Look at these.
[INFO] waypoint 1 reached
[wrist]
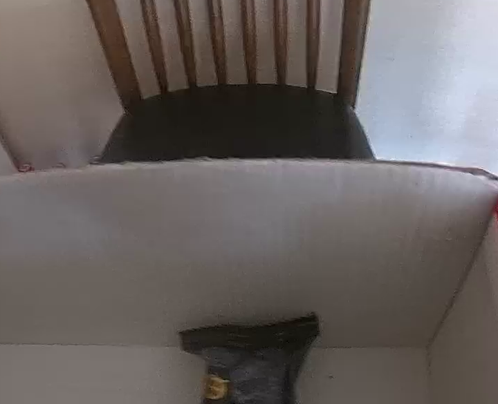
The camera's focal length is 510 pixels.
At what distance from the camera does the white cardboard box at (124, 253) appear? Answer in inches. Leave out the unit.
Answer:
6.4
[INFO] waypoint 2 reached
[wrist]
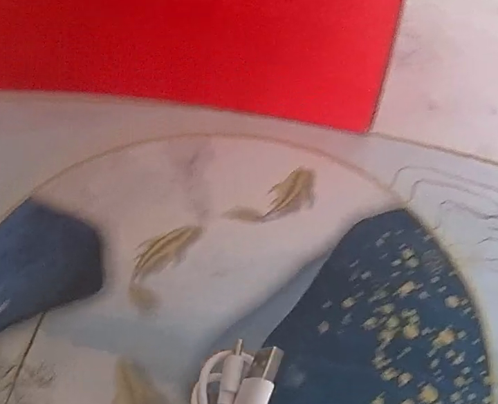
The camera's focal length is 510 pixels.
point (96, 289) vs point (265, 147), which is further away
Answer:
point (265, 147)
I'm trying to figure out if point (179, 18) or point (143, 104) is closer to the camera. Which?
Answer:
point (179, 18)
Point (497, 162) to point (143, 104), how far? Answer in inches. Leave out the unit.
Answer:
8.0
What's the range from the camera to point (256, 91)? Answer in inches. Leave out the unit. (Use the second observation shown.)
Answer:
10.4
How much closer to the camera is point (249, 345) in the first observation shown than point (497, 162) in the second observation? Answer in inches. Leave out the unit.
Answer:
3.9
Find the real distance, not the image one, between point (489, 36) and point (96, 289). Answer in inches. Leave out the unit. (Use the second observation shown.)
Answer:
14.8
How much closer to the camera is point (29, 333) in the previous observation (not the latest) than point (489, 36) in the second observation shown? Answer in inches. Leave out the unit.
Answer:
7.5
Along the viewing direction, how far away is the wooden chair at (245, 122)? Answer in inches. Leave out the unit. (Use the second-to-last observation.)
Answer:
33.8
